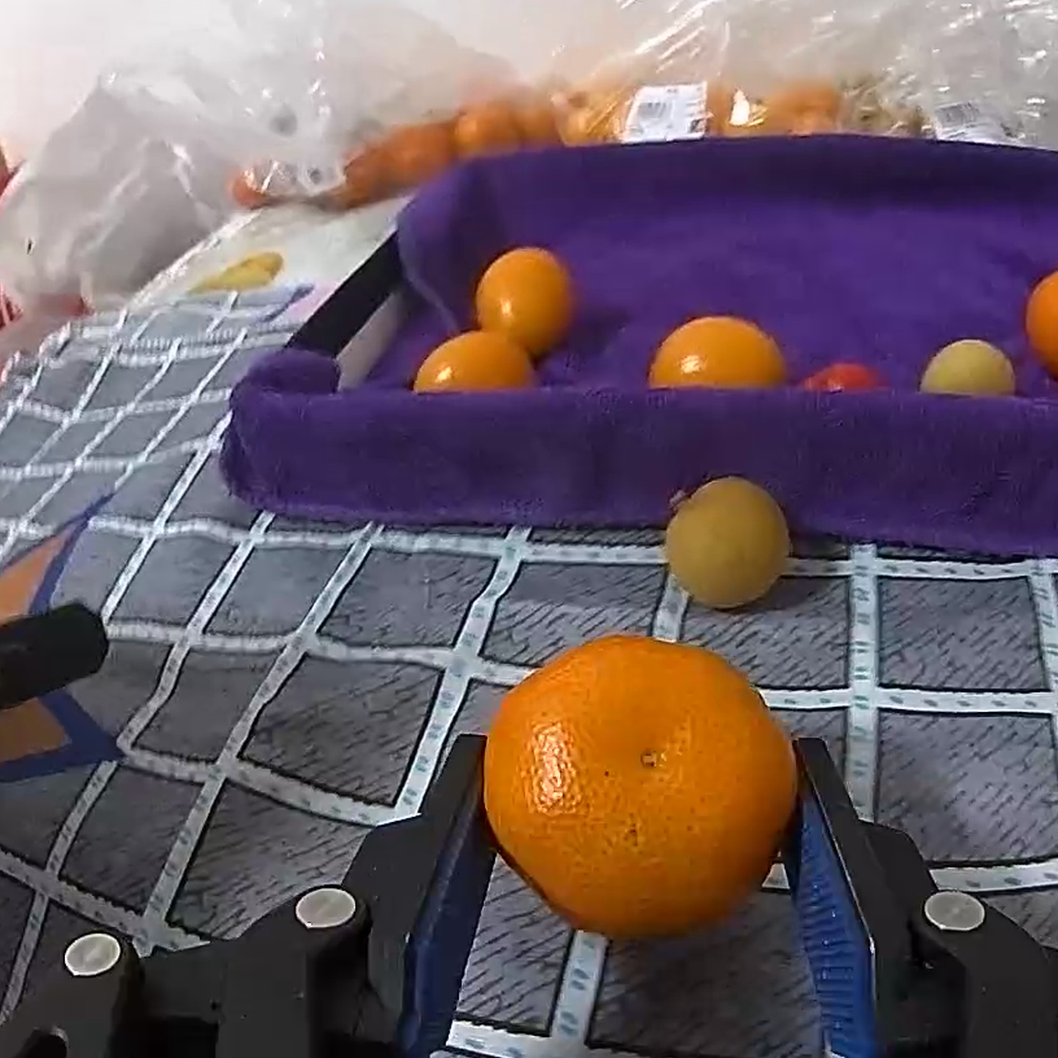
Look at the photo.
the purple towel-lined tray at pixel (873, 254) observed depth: 281 mm
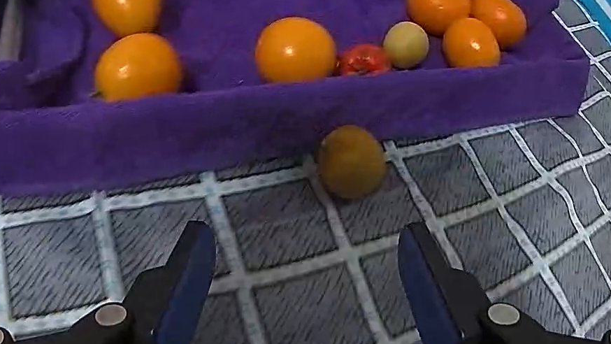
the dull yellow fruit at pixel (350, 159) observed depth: 157 mm
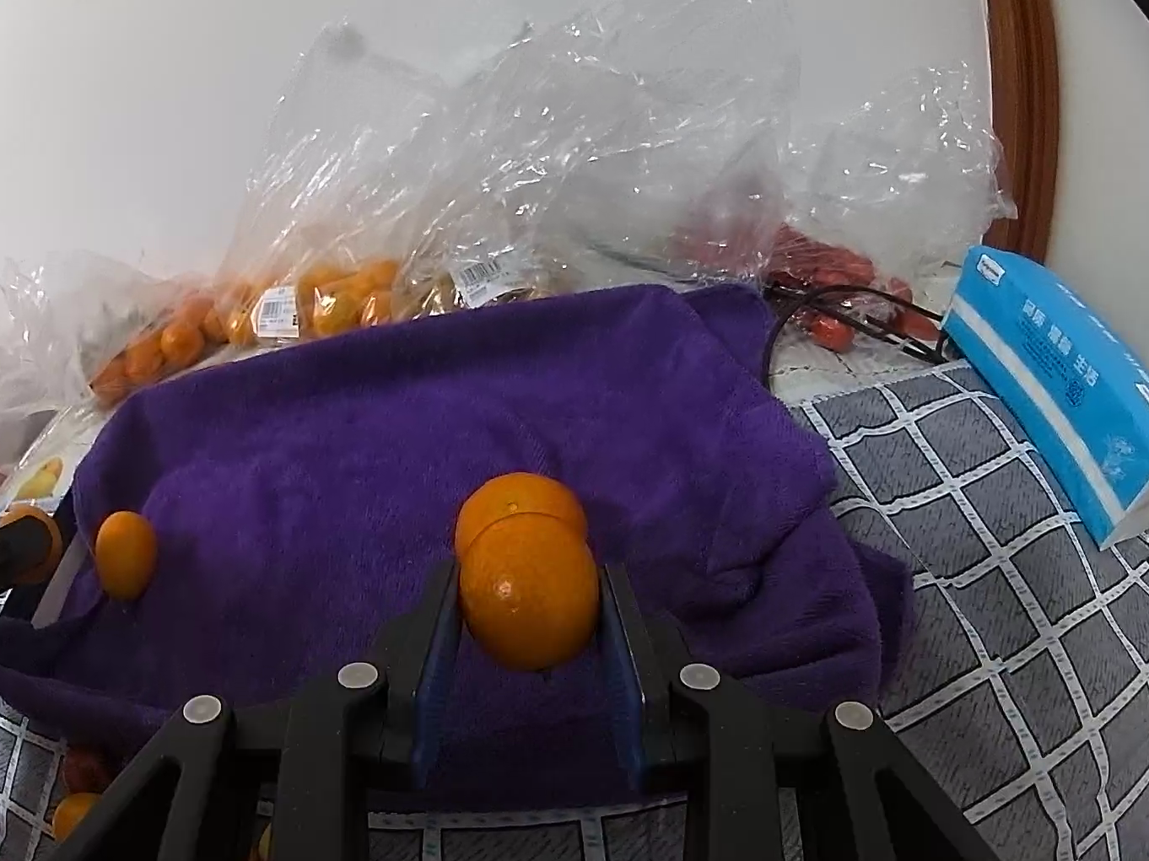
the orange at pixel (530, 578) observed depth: 101 mm
